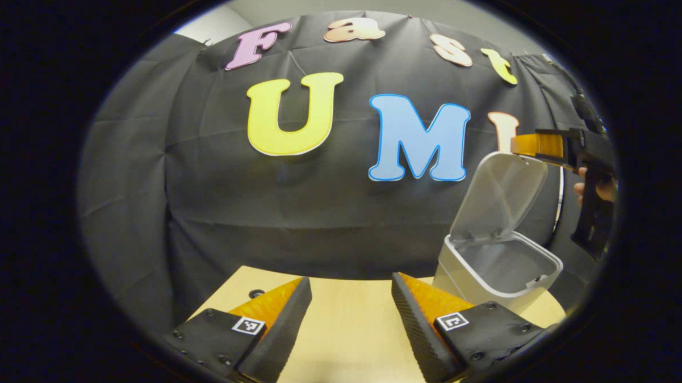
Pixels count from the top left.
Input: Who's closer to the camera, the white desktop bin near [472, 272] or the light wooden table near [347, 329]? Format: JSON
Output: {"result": "white desktop bin"}
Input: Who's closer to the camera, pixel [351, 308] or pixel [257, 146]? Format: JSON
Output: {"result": "pixel [351, 308]"}
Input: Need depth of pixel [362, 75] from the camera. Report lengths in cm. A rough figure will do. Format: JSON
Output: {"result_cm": 54}
